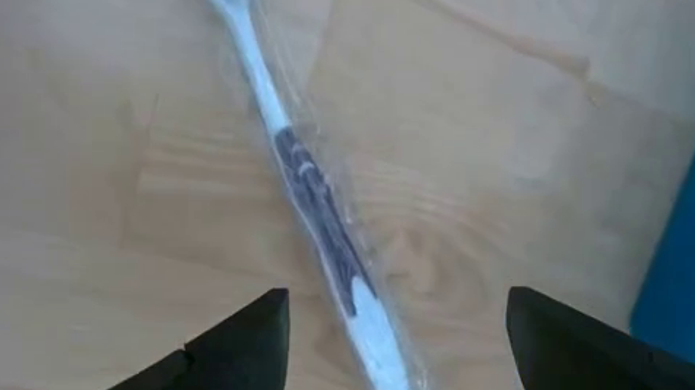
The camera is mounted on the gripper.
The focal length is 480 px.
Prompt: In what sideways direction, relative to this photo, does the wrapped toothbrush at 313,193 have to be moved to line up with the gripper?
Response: Right

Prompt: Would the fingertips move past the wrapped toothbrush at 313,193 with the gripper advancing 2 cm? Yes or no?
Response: No

